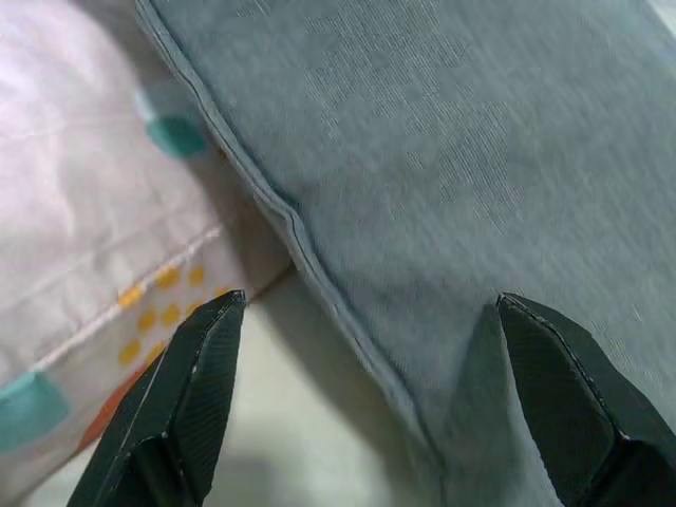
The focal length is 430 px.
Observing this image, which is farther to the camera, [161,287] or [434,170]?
[161,287]

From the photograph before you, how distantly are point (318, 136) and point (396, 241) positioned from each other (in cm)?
3.8

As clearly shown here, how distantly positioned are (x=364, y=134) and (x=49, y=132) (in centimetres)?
10.9

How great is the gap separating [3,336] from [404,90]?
5.52 inches

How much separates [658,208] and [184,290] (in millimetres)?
177

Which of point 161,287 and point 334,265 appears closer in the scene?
point 334,265

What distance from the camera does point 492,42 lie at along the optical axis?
0.415 feet

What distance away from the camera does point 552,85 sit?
5.06 inches

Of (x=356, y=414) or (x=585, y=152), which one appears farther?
(x=356, y=414)

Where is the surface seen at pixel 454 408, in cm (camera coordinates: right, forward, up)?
(3.3, 12.1, -4.6)

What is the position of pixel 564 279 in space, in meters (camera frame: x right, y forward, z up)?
(0.064, 0.121, -0.009)

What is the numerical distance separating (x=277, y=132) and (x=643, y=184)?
114 millimetres

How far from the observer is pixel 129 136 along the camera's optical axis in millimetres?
165

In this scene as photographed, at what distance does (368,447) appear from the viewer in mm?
172

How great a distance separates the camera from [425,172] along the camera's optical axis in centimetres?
12.1

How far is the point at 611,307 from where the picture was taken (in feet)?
0.400

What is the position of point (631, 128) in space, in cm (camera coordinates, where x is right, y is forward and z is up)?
(9.2, 13.5, 3.7)

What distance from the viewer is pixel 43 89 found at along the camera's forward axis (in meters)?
0.149

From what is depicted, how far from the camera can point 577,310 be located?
120mm

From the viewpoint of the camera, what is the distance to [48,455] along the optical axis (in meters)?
0.158

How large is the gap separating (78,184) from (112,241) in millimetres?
22
